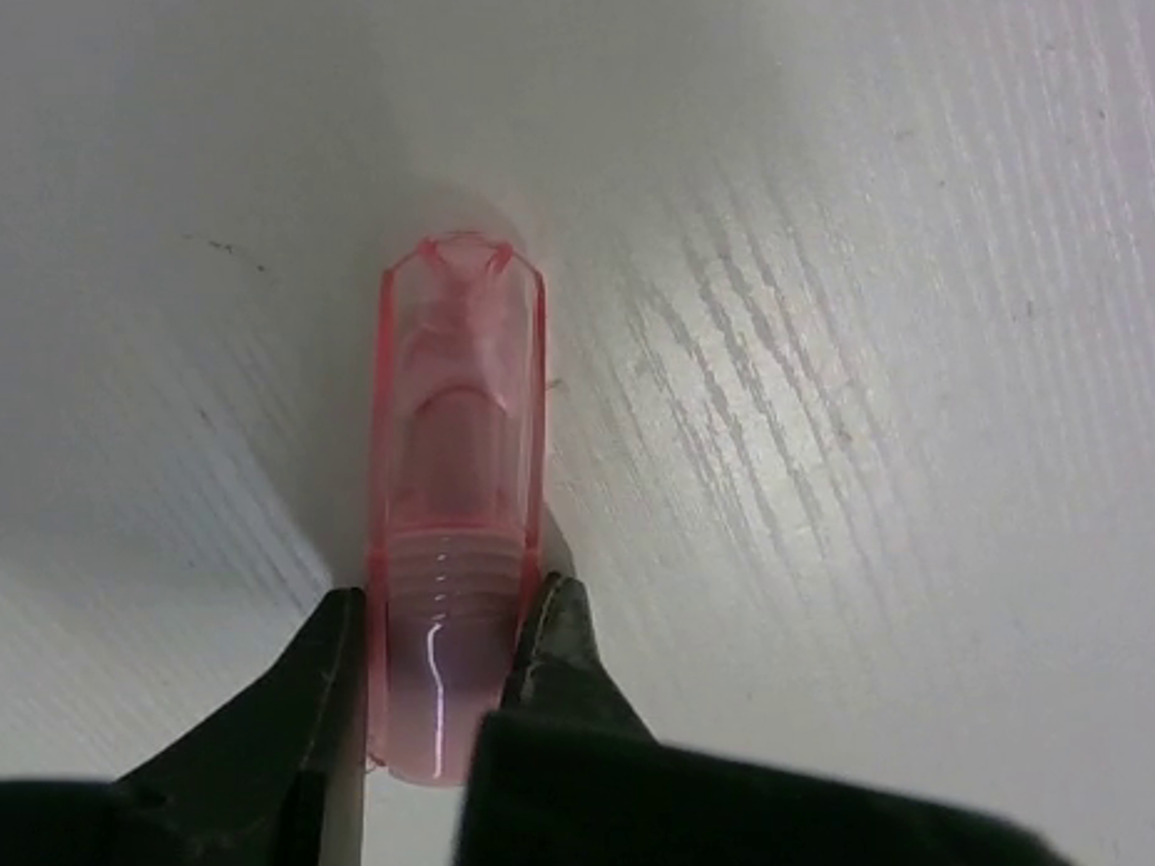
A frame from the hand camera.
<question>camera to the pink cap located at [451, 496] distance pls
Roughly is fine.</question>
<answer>0.13 metres.</answer>
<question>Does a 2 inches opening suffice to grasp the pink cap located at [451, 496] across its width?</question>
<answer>Yes.</answer>
